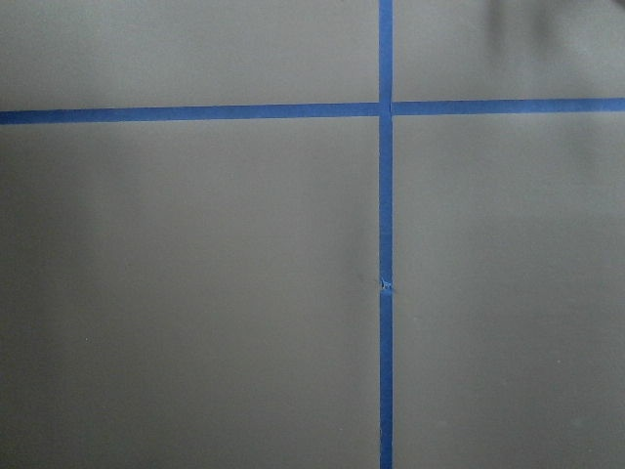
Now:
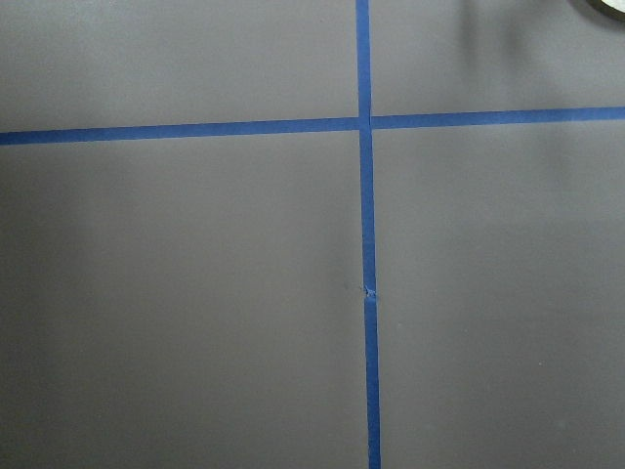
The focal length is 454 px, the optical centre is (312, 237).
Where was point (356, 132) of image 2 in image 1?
[376, 118]
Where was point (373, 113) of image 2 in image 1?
[394, 99]
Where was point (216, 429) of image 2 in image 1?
[224, 422]
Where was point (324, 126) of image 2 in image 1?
[343, 111]
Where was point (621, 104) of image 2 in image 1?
out of view
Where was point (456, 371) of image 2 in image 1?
[472, 368]
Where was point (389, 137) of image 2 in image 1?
[410, 124]
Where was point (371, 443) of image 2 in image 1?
[383, 439]
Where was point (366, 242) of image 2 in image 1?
[383, 233]
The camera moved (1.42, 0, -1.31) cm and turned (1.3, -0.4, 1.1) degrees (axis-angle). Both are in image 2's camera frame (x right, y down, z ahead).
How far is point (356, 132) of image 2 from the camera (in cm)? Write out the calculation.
Match in image 1: (376, 118)
Lens distortion: small
Without the rotation = (376, 118) rotated by (-1.3, 0.4, -1.1) degrees = (377, 128)
Shift in x = 377 − 356 = 21 px
Pixels from centre = 377 − 312 = 65 px
Depth = (focal length × move right − pixels from centre × move ahead) / shift = (454 × 1.42 − 65 × (-1.31)) / 21 = (644.68 − (-85.15)) / 21 = 729.83 / 21 = 34.8 cm
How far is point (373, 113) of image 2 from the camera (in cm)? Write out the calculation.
Match in image 1: (394, 99)
Lens distortion: small
Without the rotation = (394, 99) rotated by (-1.3, 0.4, -1.1) degrees = (394, 108)
Shift in x = 394 − 373 = 21 px
Pixels from centre = 394 − 312 = 82 px
Depth = (focal length × move right − pixels from centre × move ahead) / shift = (454 × 1.42 − 82 × (-1.31)) / 21 = (644.68 − (-107.42)) / 21 = 752.1 / 21 = 35.8 cm
